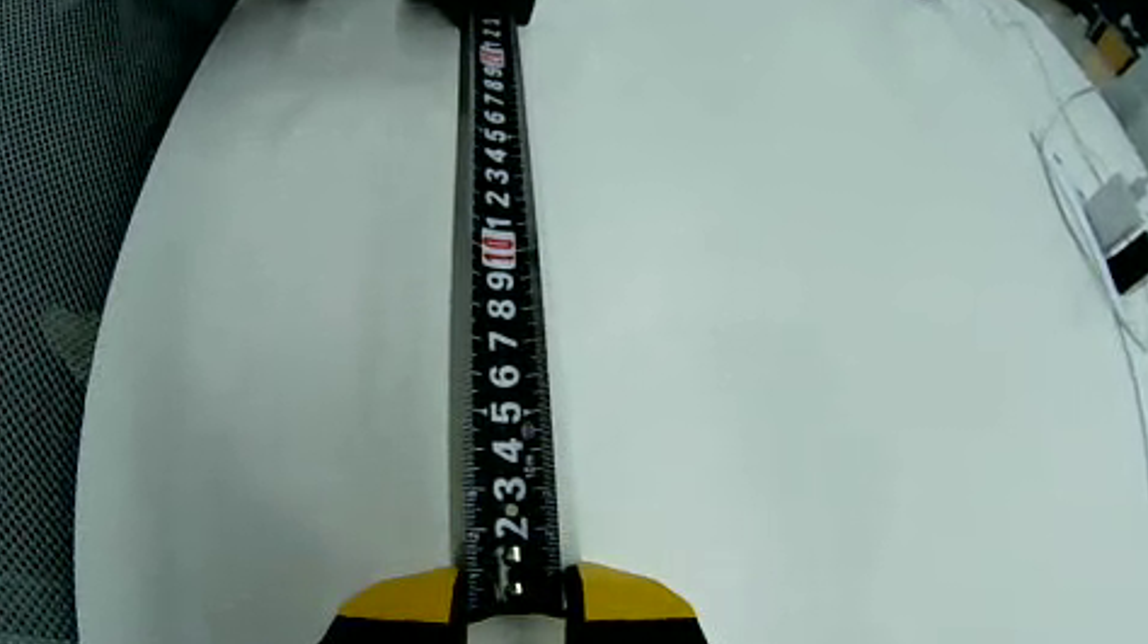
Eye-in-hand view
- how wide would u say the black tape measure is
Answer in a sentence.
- The physical width of the black tape measure comes out to 2.3 cm.
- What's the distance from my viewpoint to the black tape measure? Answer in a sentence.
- The black tape measure sits 11.4 cm from the camera.
